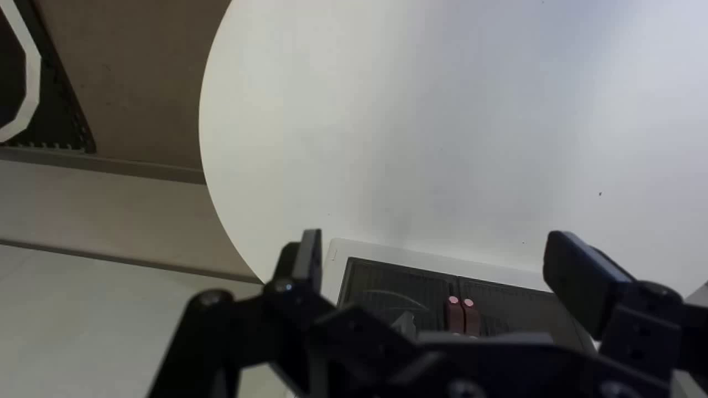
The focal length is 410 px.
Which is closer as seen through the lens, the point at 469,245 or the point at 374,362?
the point at 374,362

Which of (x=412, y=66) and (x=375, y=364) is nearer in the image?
(x=375, y=364)

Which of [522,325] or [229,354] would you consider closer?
[229,354]

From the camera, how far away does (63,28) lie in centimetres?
162.0

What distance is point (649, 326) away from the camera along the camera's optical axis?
9.4 centimetres

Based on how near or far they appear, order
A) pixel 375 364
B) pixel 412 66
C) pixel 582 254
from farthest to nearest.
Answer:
pixel 412 66 → pixel 582 254 → pixel 375 364

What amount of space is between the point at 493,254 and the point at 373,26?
0.454 metres

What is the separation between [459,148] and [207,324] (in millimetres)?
611

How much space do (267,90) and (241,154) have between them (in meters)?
0.136

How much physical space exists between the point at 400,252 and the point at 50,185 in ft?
5.180

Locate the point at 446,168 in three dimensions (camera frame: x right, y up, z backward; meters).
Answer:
(0.154, 0.053, -0.683)

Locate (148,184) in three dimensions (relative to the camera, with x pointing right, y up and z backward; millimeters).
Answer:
(-850, 63, -1667)

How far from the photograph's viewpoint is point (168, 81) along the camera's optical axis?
1.654 m

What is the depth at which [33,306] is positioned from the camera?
1091 mm

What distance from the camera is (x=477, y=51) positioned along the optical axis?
582 millimetres

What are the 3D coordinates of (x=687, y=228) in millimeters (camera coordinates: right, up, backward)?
(541, -45, -660)

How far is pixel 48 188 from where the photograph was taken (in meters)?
1.610

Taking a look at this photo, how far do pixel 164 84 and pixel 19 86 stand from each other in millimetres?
626

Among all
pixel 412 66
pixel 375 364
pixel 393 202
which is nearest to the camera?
pixel 375 364

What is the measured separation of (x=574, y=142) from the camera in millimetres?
623

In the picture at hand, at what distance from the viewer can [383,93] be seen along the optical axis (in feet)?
2.088

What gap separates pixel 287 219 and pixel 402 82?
1.138 feet

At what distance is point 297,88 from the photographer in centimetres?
65.8
